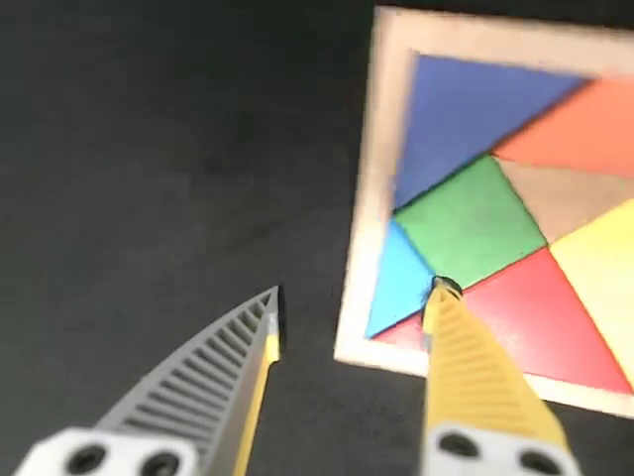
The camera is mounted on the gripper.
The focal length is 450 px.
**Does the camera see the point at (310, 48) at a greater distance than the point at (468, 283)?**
no

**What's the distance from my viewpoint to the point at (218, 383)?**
3.7 inches

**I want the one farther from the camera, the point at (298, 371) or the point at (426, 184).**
the point at (298, 371)

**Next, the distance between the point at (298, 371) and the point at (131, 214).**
3.6 inches

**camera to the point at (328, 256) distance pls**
6.6 inches

